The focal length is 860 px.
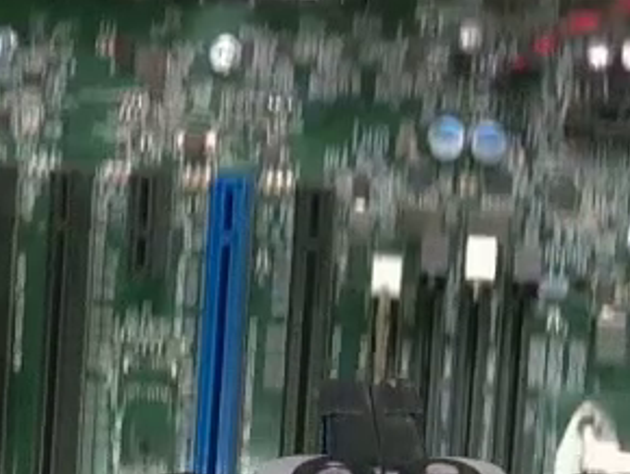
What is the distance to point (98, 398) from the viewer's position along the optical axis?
221 mm

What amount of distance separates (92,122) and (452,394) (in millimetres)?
111

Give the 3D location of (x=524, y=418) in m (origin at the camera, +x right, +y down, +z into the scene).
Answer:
(0.049, 0.042, 0.206)

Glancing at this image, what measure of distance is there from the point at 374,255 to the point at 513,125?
0.150 ft

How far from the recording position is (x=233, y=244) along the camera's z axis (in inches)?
8.07

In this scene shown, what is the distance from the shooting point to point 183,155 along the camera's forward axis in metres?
0.213

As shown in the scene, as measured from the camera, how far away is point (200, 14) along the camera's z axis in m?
0.210

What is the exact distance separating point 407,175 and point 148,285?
7.0 centimetres

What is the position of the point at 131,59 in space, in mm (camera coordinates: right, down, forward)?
(-46, -45, 213)

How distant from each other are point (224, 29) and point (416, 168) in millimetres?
59

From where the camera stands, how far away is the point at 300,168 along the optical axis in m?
0.210

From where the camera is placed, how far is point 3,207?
0.710 feet

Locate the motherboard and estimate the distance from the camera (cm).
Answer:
(148, 277), 21.2 cm

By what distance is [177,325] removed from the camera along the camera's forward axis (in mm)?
217

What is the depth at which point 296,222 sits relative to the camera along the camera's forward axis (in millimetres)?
203
